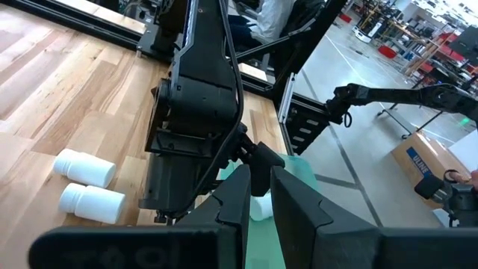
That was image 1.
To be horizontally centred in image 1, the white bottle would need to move right.
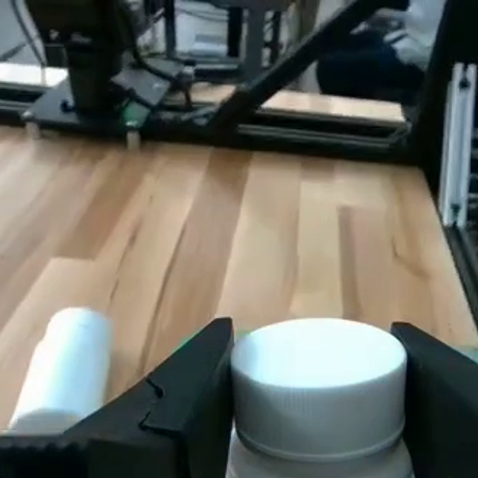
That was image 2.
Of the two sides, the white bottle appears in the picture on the right.
